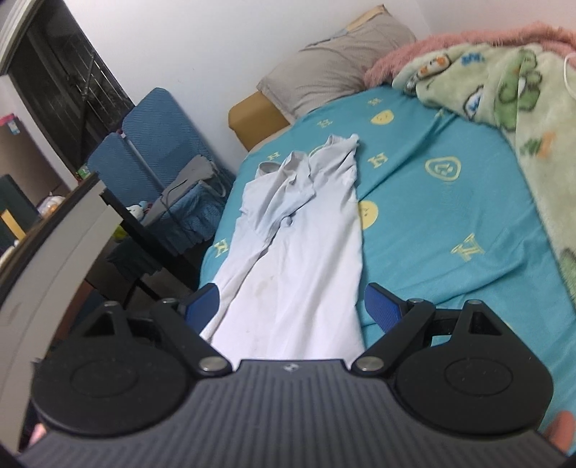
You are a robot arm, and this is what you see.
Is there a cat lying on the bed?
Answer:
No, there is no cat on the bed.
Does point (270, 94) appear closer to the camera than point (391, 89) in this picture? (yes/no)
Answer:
no
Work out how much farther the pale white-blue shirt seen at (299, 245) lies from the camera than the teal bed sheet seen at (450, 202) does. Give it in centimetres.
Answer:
7.3
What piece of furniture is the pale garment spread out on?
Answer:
a bed
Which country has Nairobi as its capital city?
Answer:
Kenya
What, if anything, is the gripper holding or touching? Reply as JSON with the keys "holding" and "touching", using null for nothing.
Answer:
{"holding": null, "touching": "pale shirt"}
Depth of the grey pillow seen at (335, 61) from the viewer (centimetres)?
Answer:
88.6
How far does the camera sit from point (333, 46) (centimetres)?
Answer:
88.0
